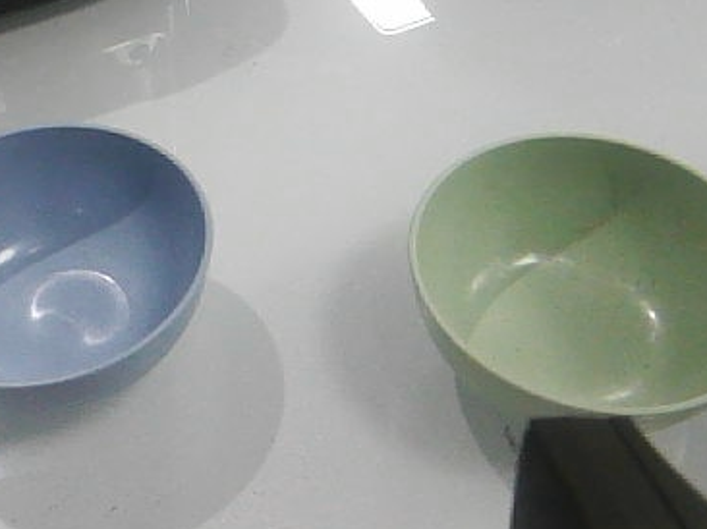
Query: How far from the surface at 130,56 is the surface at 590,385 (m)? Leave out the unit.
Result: 0.303
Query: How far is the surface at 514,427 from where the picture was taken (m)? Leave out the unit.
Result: 0.381
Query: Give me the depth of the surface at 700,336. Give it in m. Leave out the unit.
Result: 0.385
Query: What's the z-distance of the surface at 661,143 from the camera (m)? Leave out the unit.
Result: 0.490
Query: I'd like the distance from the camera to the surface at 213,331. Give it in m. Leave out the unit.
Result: 0.409
